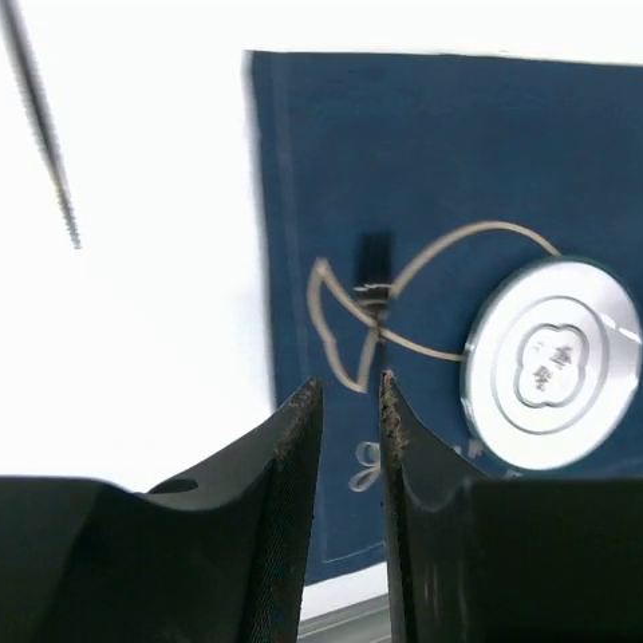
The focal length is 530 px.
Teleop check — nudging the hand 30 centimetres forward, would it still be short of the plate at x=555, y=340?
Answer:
no
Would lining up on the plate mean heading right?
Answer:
yes
